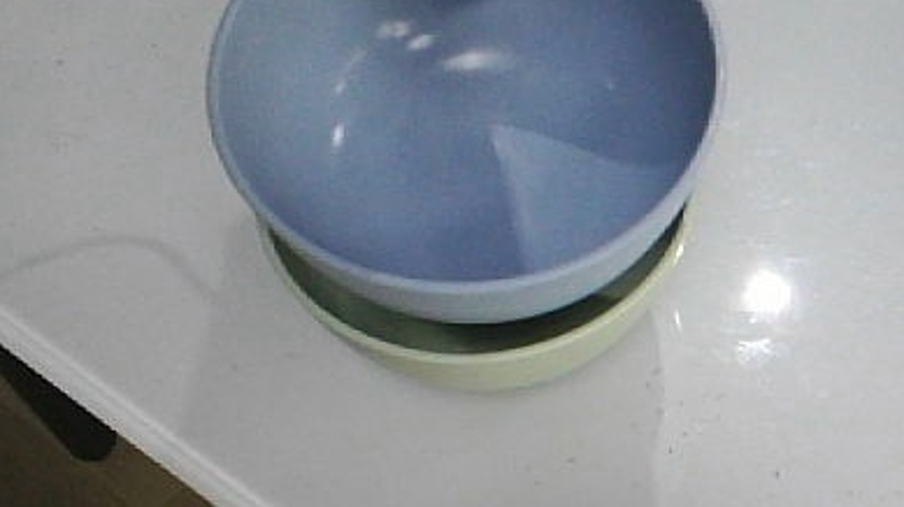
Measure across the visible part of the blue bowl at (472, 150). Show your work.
Physical span ≈ 13.7 cm
Edges: (218, 149), (719, 59)
Apparent span = sqrt((719 - 218)^2 + (149 - 59)^2) = 509 px
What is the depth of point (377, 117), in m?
0.368
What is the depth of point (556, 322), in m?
0.332
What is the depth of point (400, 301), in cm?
29.9
